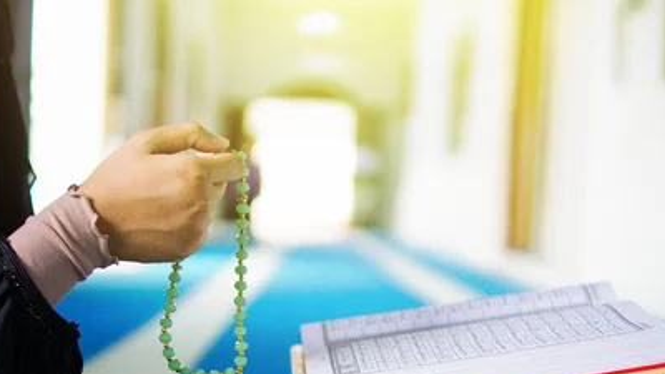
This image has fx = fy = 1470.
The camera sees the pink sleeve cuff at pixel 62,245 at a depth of ninety-nine centimetres.
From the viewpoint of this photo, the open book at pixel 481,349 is one hundred four centimetres away.
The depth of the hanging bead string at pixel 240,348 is one hundred sixteen centimetres.
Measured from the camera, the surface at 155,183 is one hundred centimetres away.
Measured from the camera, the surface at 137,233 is one hundred one centimetres away.
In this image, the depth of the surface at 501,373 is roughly one hundred one centimetres.
